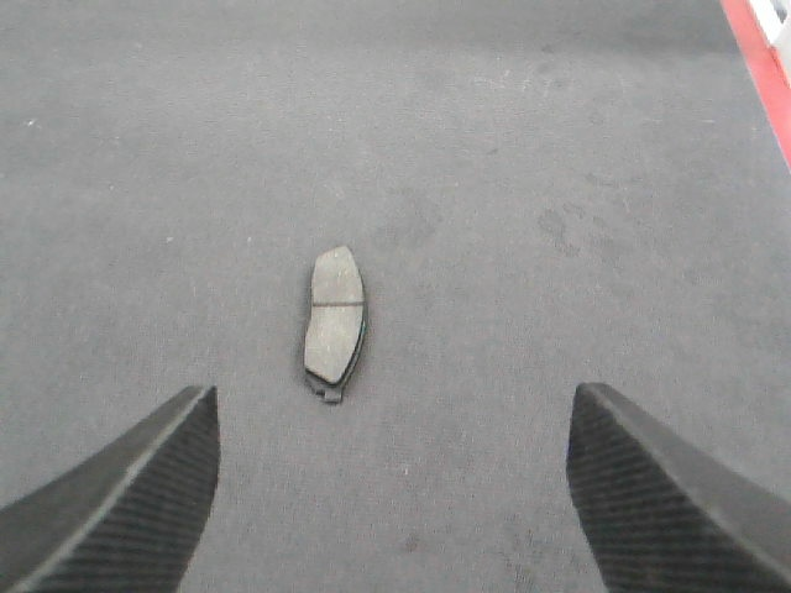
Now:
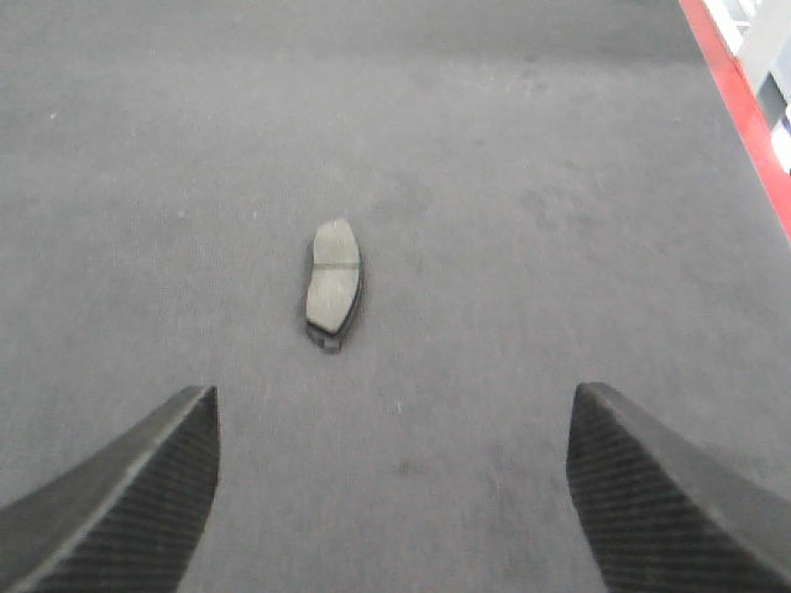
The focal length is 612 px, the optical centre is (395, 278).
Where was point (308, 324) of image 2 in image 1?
[307, 371]
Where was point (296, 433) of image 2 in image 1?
[294, 500]
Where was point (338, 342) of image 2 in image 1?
[339, 393]
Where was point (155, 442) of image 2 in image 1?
on the gripper
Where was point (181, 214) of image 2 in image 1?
[169, 239]
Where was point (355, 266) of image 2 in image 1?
[358, 302]
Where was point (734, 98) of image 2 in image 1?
[772, 96]
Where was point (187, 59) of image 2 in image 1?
[175, 54]
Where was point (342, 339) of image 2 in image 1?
[345, 388]
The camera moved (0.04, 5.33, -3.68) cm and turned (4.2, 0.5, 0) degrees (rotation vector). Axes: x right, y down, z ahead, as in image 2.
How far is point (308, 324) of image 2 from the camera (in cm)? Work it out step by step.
Match in image 1: (307, 371)
Lens distortion: small
Without the rotation = (307, 371) rotated by (-4.2, -0.5, 0) degrees = (300, 418)
Disparity in y = 418 − 324 = 94 px
Pixels from centre = 418 − 278 = 140 px
Depth = (focal length × move down − pixels from centre × move ahead) / disparity = (612 × 5.33 − 140 × (-3.68)) / 94 = (3261.96 − (-515.2)) / 94 = 3777.16 / 94 = 40.2 cm
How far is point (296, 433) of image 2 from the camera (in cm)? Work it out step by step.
Match in image 1: (294, 500)
Lens distortion: small
Without the rotation = (294, 500) rotated by (-4.2, -0.5, 0) degrees = (285, 553)
Disparity in y = 553 − 433 = 120 px
Pixels from centre = 553 − 278 = 275 px
Depth = (focal length × move down − pixels from centre × move ahead) / disparity = (612 × 5.33 − 275 × (-3.68)) / 120 = (3261.96 − (-1012)) / 120 = 4273.96 / 120 = 35.6 cm
